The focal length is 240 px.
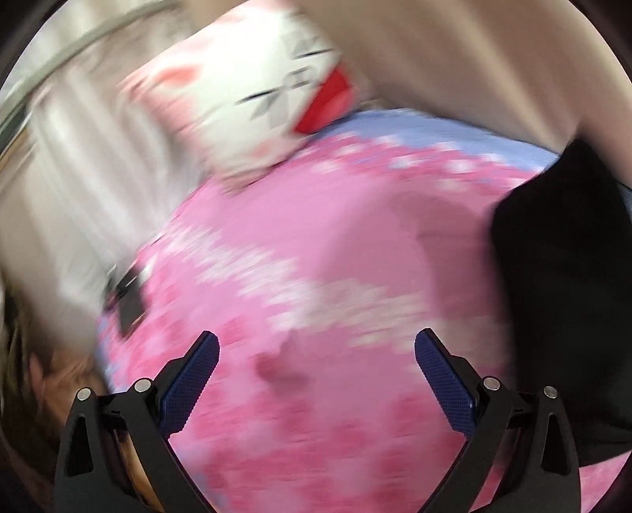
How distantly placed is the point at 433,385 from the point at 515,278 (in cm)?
17.9

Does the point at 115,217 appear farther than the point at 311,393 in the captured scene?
Yes

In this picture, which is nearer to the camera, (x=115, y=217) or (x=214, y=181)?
(x=115, y=217)

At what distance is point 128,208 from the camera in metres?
0.363

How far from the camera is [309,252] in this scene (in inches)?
11.17

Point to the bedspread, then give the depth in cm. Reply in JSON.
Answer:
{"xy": [316, 253], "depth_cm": 28.0}

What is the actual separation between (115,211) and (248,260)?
0.312 meters

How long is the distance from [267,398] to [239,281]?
0.472 ft

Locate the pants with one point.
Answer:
(561, 284)

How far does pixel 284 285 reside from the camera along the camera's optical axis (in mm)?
266

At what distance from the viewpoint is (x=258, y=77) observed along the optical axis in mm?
296

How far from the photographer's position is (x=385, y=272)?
0.242m

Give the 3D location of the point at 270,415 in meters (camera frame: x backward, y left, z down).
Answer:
(-0.187, 0.043, 0.136)

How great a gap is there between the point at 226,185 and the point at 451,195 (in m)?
0.375

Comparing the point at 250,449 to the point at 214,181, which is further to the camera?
the point at 214,181

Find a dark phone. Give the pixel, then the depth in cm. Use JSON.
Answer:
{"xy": [128, 300], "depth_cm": 32.8}

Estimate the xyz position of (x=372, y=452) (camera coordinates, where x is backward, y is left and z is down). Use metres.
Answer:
(-0.150, -0.044, 0.151)

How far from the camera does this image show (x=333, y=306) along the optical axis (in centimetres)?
23.7

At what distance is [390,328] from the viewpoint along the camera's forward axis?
208mm

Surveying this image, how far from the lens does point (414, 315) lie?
0.208 m
